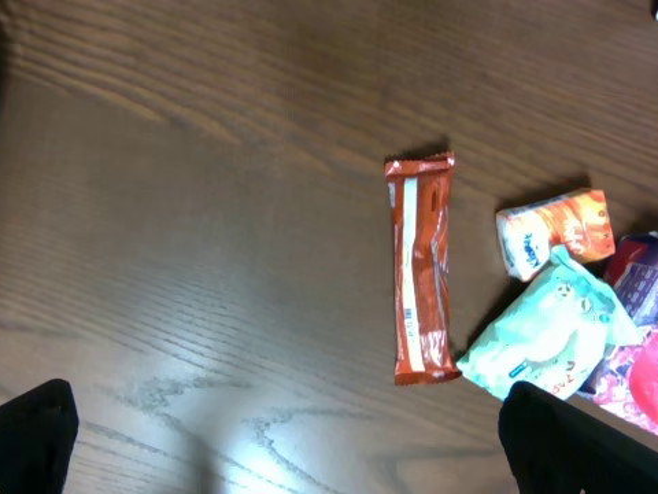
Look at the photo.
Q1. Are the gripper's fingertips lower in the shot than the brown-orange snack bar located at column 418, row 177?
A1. Yes.

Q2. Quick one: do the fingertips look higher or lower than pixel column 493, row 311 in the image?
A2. Lower.

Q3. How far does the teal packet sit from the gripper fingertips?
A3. 29.8 cm.

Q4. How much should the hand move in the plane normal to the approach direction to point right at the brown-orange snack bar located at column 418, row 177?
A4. 10.1 cm right, 2.8 cm down.

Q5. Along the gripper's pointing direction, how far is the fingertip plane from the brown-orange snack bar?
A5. 25.6 cm.

